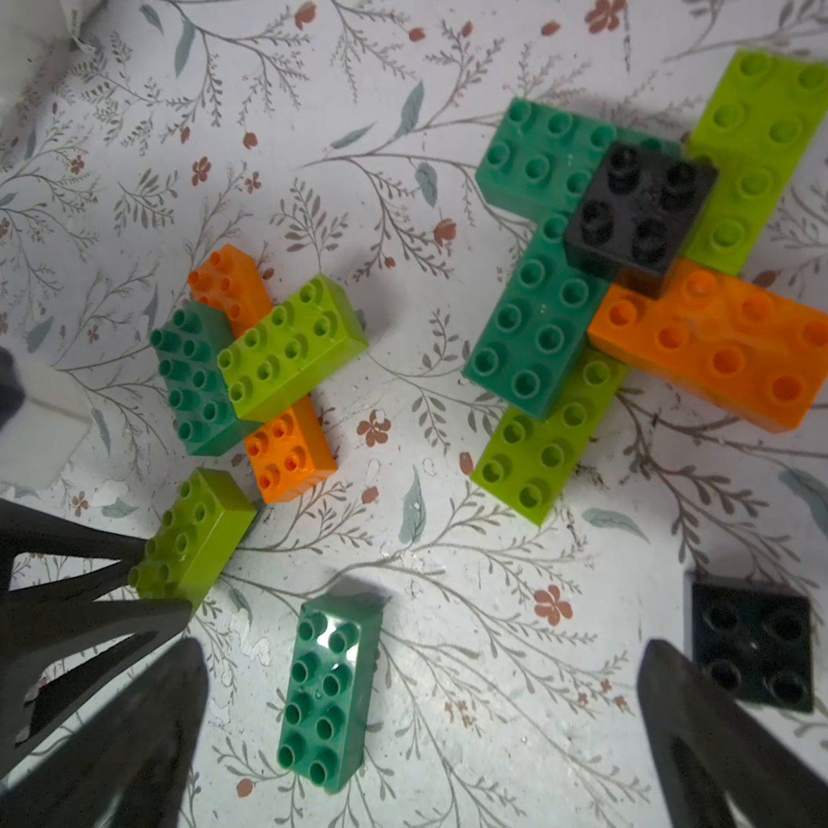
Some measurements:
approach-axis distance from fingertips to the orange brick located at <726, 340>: 2.8 inches
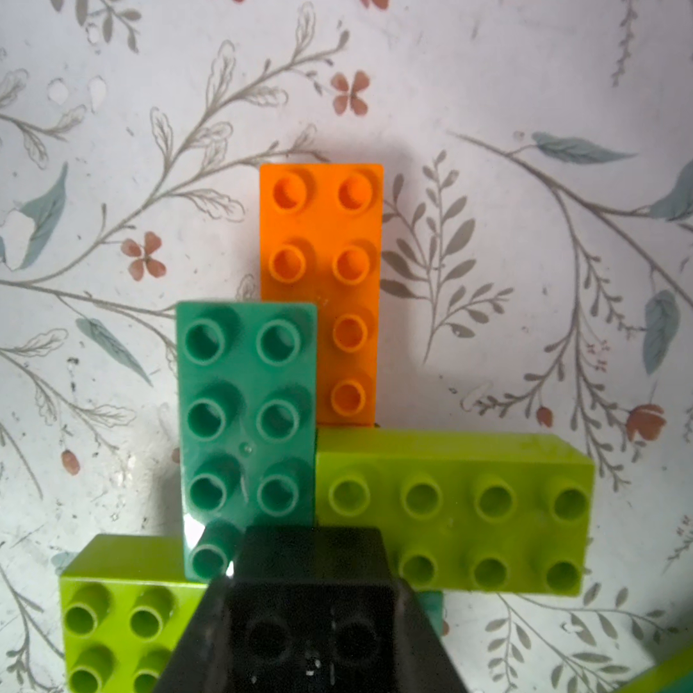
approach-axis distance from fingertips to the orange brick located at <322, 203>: 1.8 inches
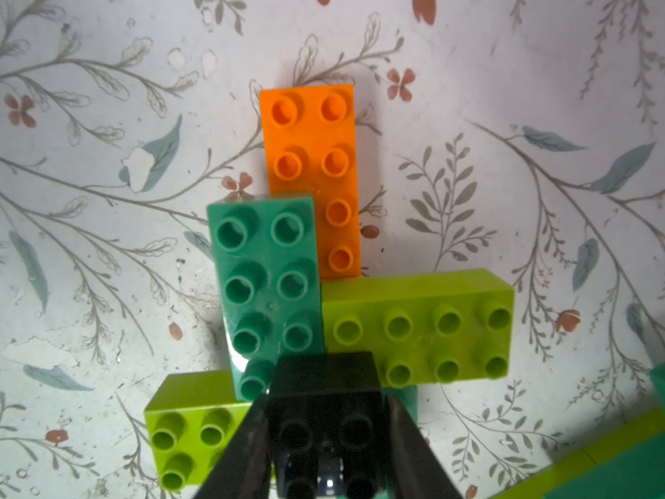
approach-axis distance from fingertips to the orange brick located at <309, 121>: 1.7 inches
